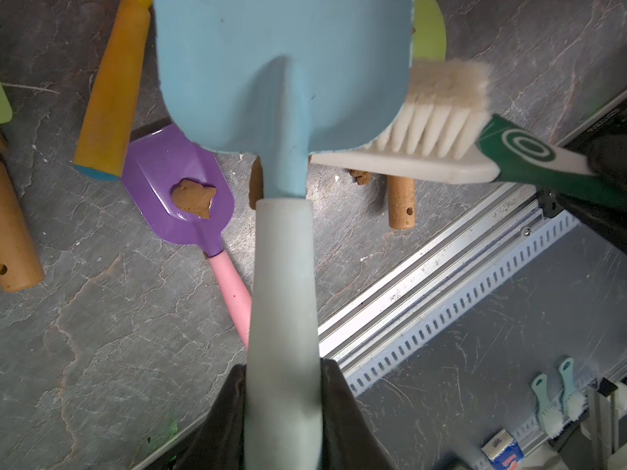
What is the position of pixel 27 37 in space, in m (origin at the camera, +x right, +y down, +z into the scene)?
(-0.179, -0.116, 0.149)

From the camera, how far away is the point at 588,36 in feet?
1.020

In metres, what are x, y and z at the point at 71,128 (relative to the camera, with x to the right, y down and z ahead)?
(-0.169, -0.070, 0.172)

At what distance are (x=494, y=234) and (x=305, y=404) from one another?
0.372 m

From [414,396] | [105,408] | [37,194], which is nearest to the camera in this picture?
[37,194]

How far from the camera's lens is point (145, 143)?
185 mm

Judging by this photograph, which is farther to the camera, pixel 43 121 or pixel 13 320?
pixel 13 320

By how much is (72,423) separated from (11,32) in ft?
1.009

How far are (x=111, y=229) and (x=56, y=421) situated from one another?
19.2 centimetres

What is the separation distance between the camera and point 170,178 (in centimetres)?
20.1

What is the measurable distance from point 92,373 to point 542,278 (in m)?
0.560

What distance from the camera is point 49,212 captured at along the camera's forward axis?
18.4cm

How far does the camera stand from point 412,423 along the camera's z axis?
438 mm

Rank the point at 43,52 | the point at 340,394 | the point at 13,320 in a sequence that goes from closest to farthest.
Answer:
the point at 340,394, the point at 43,52, the point at 13,320

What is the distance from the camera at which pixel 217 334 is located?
0.269m

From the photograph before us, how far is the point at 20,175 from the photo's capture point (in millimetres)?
170

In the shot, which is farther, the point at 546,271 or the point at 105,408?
the point at 546,271

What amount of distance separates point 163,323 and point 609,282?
0.655 m

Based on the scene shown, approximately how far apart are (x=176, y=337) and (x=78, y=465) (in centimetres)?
16.9

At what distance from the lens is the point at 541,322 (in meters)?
0.465

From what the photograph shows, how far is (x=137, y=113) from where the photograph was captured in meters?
0.183

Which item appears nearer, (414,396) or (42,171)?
(42,171)

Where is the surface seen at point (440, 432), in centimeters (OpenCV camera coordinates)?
(19.8, 29.4, 47.4)
